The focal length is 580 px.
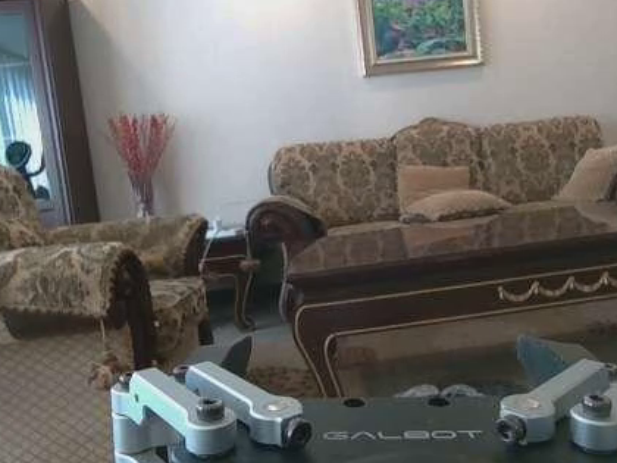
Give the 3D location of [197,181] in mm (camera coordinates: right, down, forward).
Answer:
(-718, -328, 3846)

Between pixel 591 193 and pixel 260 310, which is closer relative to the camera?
pixel 591 193

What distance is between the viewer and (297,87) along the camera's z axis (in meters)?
3.79

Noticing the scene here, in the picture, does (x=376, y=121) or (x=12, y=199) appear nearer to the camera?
(x=12, y=199)

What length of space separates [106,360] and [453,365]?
1.32 metres

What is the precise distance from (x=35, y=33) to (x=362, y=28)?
6.347ft

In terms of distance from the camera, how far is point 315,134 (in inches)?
150.21

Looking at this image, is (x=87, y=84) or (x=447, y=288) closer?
(x=447, y=288)

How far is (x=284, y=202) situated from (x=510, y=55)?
1.99m

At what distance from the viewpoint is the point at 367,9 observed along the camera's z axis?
12.208 ft

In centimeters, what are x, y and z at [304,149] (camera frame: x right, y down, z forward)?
(-1.8, -50.4, 355.6)

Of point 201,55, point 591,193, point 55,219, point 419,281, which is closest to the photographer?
point 419,281

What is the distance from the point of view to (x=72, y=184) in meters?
3.50

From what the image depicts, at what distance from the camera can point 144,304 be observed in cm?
164.2

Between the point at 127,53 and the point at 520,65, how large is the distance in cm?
258.4

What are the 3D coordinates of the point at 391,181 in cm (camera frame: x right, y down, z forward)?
(50.8, -30.4, 349.9)

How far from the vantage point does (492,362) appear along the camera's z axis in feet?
7.10

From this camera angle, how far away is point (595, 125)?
349.5 cm

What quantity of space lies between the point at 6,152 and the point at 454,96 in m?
2.78

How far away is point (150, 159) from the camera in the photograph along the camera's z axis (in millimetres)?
3707

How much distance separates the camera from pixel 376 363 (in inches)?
92.33

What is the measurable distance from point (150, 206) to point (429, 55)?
2.03 metres

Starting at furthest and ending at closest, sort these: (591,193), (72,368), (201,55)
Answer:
1. (201,55)
2. (591,193)
3. (72,368)
